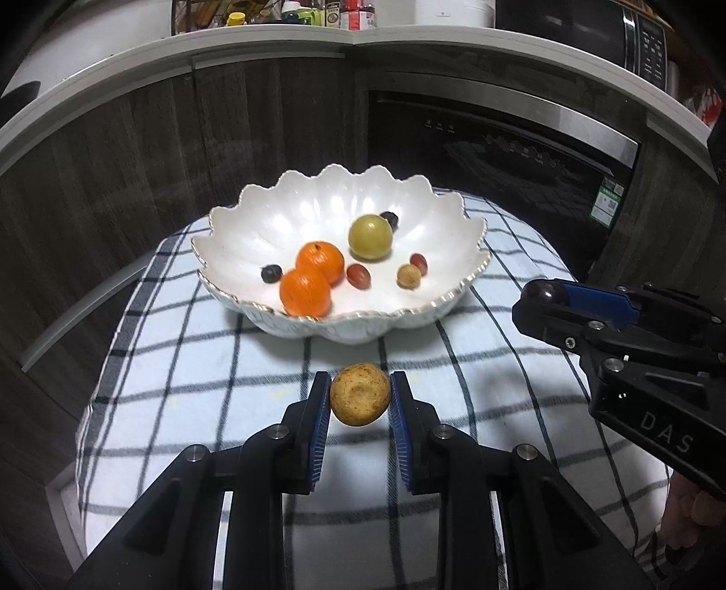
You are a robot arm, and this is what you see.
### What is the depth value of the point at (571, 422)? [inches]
6.5 in

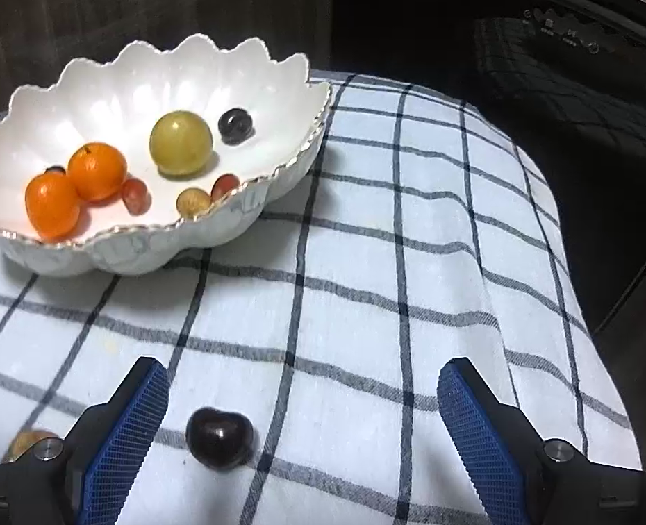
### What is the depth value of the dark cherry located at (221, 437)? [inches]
6.2 in

